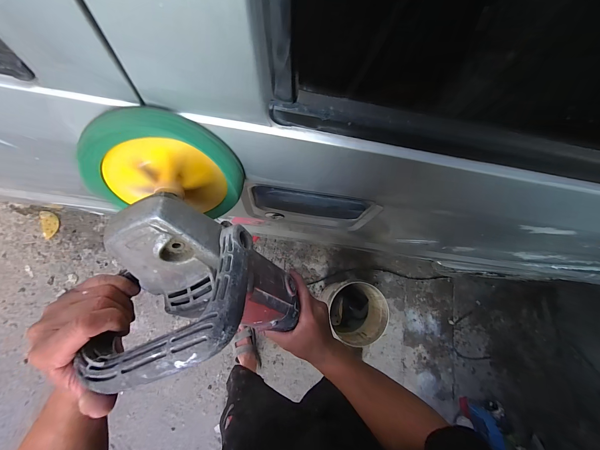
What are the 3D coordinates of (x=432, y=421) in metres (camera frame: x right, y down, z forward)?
(0.178, 0.264, 0.347)

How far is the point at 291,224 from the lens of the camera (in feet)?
4.263

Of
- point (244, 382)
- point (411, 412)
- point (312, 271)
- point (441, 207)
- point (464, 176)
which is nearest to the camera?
point (411, 412)

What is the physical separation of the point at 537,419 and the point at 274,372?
1.440 metres

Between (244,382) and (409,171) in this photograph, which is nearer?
(244,382)

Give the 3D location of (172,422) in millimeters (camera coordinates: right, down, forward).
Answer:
(-553, 856, 1118)

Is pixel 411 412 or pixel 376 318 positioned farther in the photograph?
pixel 376 318

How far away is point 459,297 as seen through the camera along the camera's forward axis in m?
1.396

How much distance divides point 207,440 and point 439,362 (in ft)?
3.790

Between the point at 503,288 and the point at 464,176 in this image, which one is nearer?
the point at 464,176

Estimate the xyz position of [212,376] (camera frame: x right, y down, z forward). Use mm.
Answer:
(-400, 687, 1175)

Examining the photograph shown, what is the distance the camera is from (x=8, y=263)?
1.181m

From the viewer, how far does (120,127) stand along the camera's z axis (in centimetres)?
22.8

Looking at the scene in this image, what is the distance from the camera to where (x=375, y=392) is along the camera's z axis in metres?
0.374

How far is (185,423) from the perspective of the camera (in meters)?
1.118

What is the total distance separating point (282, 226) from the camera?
1297mm

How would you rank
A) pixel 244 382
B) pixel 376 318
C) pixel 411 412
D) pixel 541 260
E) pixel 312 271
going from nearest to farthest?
pixel 411 412 → pixel 541 260 → pixel 244 382 → pixel 376 318 → pixel 312 271

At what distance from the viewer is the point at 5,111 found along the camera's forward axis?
90.1 centimetres

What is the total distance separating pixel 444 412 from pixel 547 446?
60.2 cm

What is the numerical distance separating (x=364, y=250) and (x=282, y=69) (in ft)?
3.955

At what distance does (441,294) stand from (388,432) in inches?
47.39

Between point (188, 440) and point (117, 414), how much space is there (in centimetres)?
31.6

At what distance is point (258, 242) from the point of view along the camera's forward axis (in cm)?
130.7
